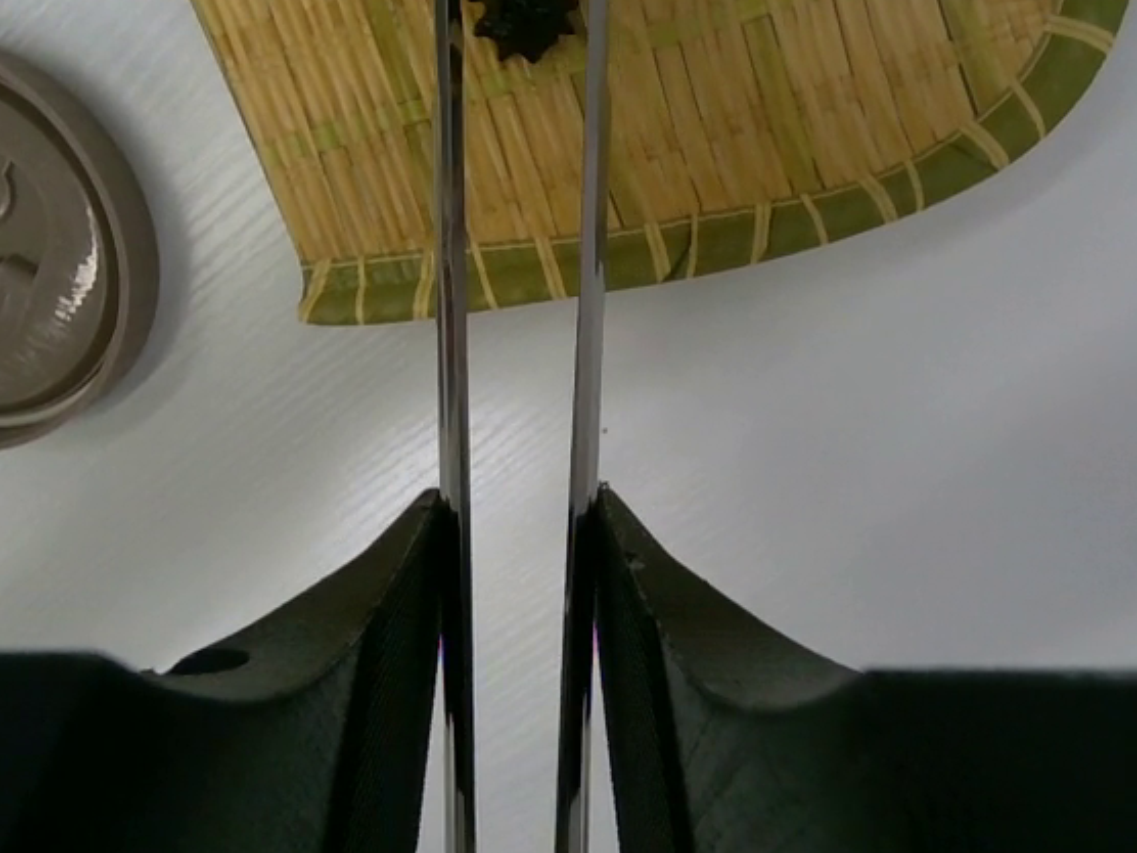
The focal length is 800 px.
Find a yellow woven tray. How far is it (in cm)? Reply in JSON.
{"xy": [829, 66], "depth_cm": 19.8}
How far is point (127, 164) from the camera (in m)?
0.224
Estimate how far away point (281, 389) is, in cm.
24.4
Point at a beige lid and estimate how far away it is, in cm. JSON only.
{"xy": [19, 252], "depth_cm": 22.9}
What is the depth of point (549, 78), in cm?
20.1
